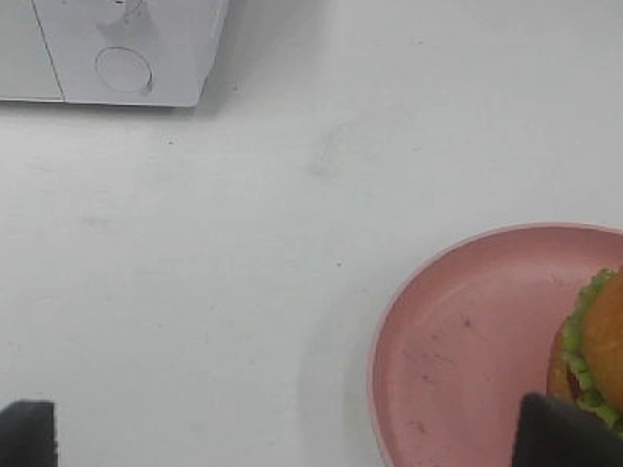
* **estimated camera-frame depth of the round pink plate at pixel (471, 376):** 400 millimeters
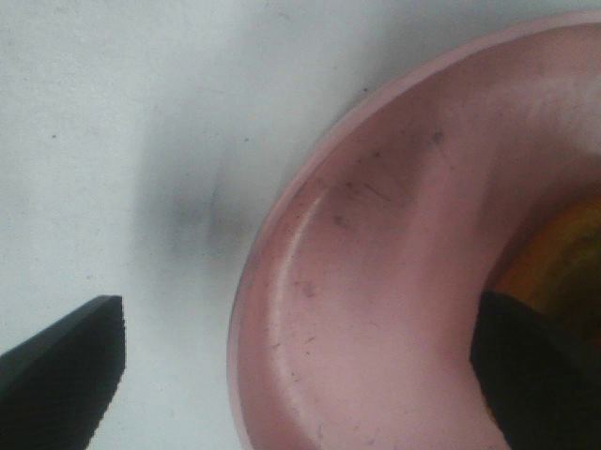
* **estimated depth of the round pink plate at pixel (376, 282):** 151 millimeters
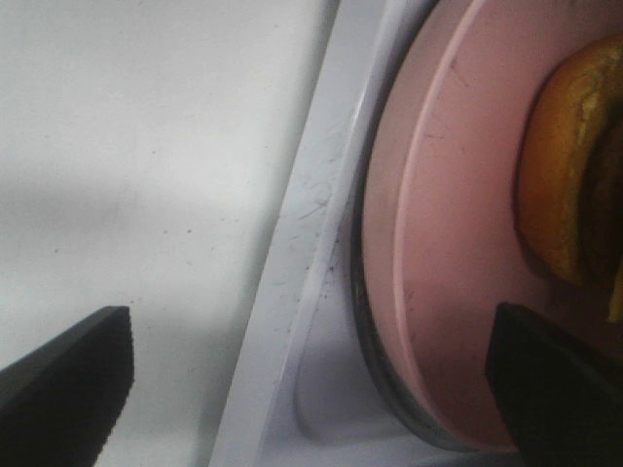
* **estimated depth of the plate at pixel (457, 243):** 200 millimeters
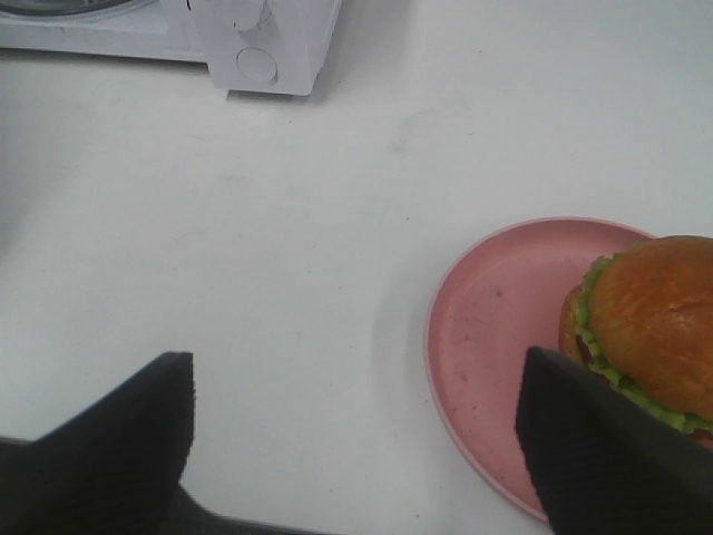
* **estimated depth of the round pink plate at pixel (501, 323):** 378 millimeters
